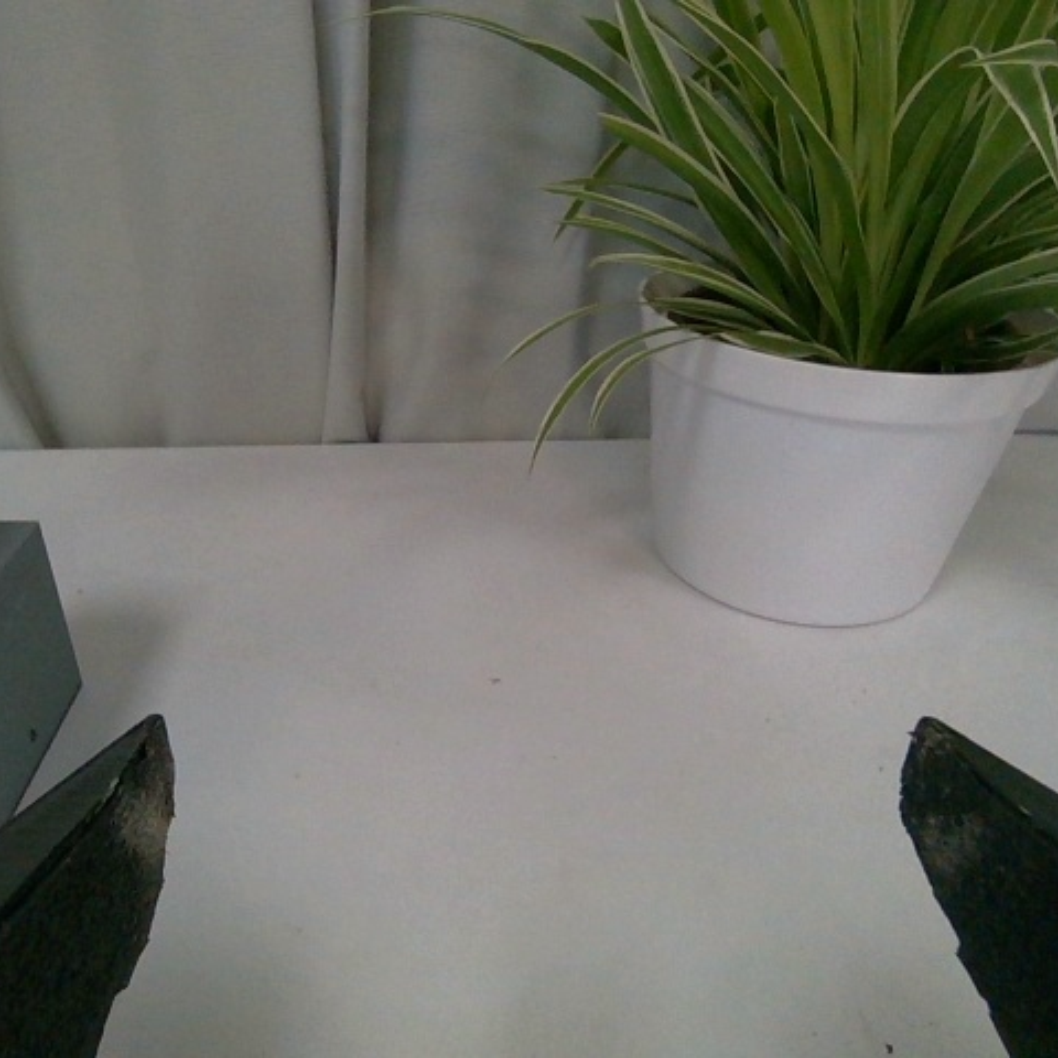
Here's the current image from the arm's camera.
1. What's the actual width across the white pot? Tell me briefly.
About 14.2cm across.
